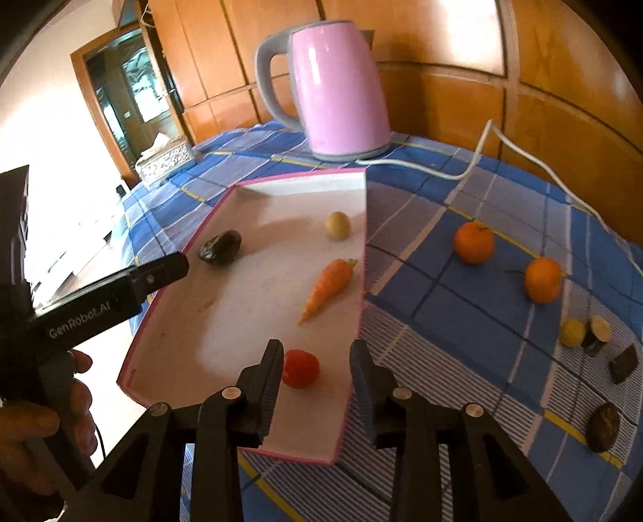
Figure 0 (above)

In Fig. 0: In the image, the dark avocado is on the left.
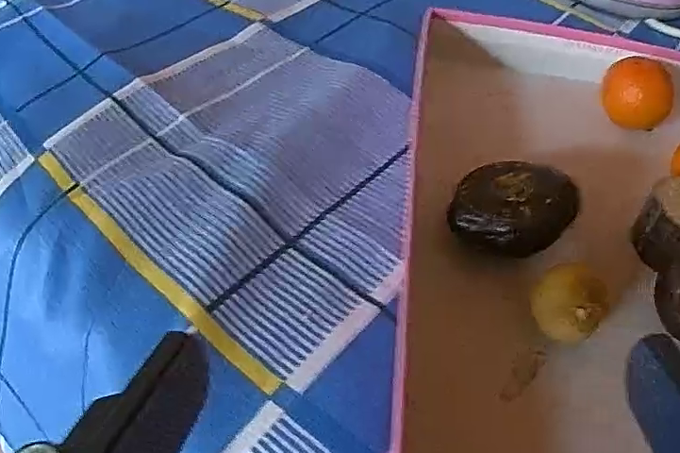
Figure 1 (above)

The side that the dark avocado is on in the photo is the right.
